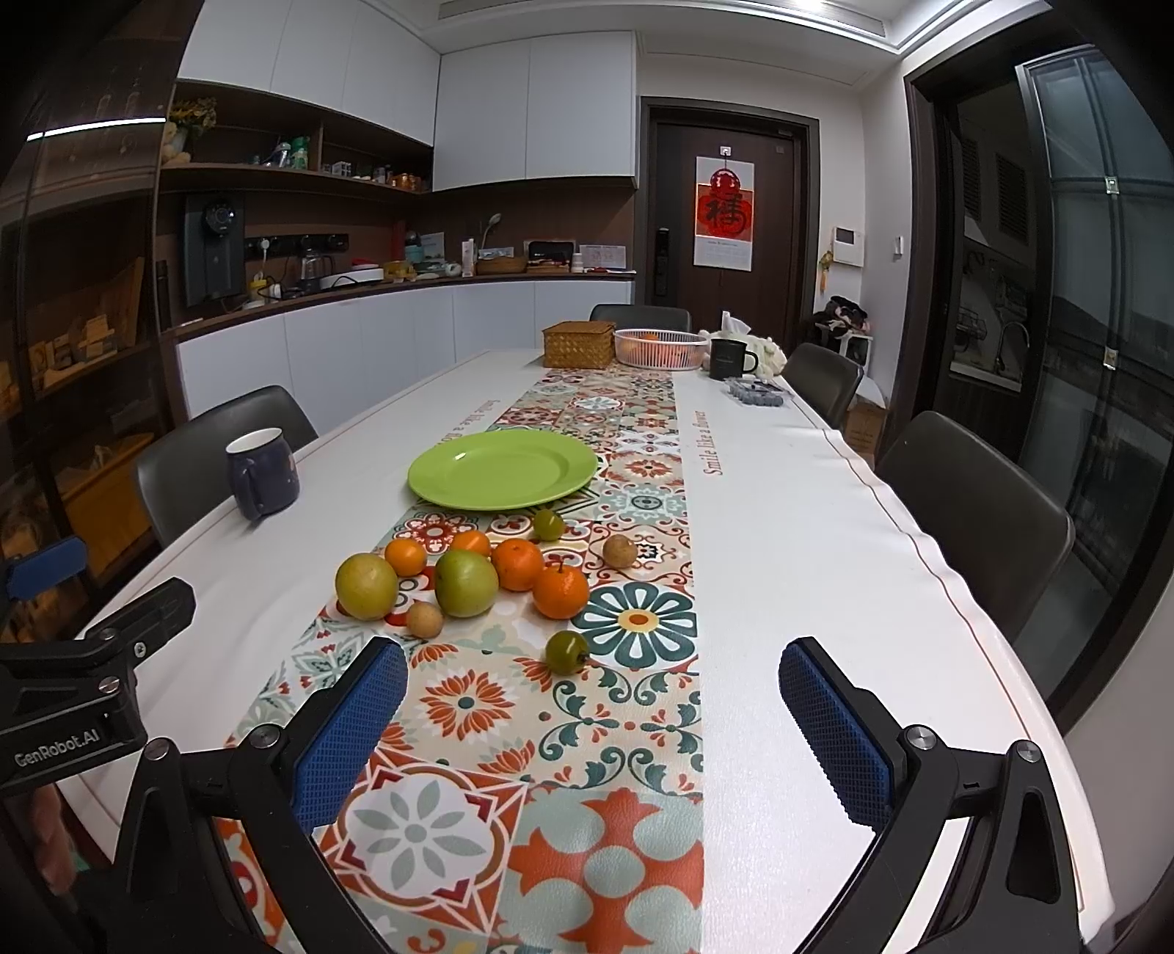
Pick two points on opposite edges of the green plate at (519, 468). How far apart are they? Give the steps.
Physical span ≈ 21.7 cm
Edge pixels: (408, 481), (596, 460)
Apparent span = sqrt((596 - 408)^2 + (481 - 460)^2) = 189 px
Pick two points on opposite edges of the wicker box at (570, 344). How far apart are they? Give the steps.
Physical span ≈ 17.3 cm
Edge pixels: (544, 344), (613, 344)
Apparent span = 613 - 544 = 69 px
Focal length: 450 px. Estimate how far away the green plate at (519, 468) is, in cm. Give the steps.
Depth = focal length * physical span / apparent span = 450 * 21.7 / 189 = 51.7 cm
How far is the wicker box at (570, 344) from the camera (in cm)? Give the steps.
Depth = focal length * physical span / apparent span = 450 * 17.3 / 69 = 112.8 cm
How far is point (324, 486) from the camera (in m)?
0.509
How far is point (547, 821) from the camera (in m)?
0.185
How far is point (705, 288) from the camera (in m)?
2.311
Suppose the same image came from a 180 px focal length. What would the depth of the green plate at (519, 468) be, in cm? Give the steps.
Depth = focal length * physical span / apparent span = 180 * 21.7 / 189 = 20.7 cm
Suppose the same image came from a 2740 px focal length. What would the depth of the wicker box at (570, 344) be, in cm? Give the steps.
Depth = focal length * physical span / apparent span = 2740 * 17.3 / 69 = 687.0 cm
